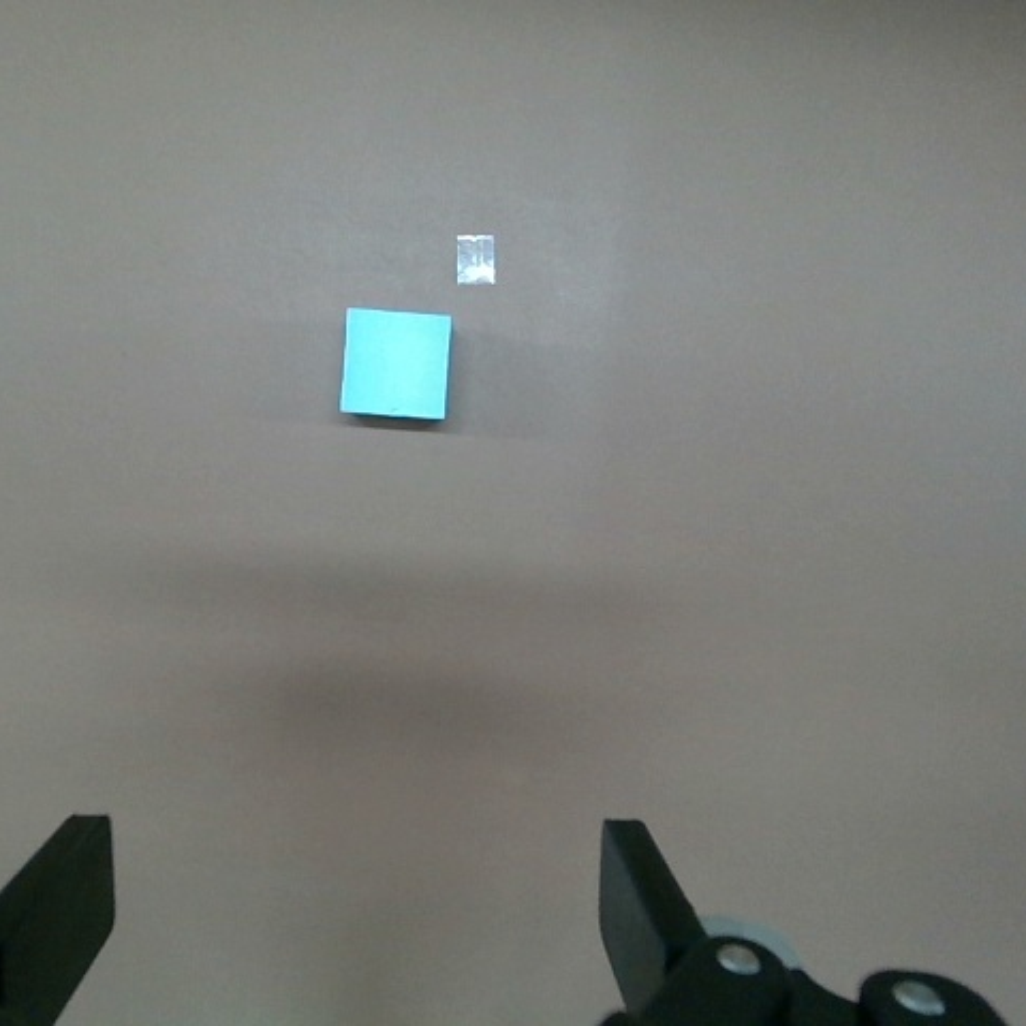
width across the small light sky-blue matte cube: 6.1 centimeters
